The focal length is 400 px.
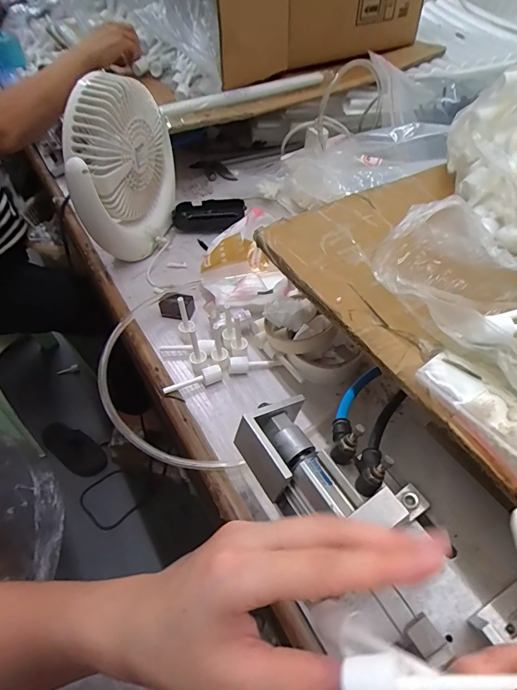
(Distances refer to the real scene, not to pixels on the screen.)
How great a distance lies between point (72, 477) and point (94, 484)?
0.064m

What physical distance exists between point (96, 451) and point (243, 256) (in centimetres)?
86.6

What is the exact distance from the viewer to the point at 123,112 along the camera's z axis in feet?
1.564

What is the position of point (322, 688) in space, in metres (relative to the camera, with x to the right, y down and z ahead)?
(0.025, 0.135, 0.159)

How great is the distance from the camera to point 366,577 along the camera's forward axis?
0.529 ft

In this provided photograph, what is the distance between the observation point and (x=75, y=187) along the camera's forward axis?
475mm

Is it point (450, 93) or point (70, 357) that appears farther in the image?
point (70, 357)

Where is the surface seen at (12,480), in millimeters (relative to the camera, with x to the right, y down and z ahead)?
(-417, 230, 682)

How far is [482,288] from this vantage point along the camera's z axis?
0.308 meters

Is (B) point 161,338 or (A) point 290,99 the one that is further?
(A) point 290,99

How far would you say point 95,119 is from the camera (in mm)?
442

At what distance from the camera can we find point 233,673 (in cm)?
16.2

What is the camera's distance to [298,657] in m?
0.166

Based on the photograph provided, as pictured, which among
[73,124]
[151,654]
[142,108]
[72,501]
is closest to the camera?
[151,654]

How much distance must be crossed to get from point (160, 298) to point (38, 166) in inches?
19.47

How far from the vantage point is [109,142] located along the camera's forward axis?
463 mm

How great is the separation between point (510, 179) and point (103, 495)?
1127mm

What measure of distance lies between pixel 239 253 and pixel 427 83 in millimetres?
525

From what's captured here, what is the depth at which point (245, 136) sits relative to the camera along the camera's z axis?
31.43 inches

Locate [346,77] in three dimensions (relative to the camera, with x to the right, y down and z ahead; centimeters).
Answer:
(15.7, -47.5, 71.5)

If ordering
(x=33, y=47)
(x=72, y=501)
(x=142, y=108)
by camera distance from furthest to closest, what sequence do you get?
(x=33, y=47) → (x=72, y=501) → (x=142, y=108)

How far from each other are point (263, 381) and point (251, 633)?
28.4 centimetres

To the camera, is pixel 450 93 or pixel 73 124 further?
pixel 450 93
